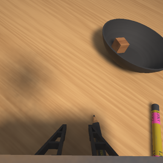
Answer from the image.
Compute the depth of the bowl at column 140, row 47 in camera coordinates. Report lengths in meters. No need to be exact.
0.29 m
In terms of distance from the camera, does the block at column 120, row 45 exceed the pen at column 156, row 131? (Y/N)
Y
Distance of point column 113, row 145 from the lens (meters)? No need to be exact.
0.17 m
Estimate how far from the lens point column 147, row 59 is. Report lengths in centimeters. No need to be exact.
28 cm
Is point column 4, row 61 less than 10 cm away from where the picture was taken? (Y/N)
N
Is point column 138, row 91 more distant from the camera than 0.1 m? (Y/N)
Y
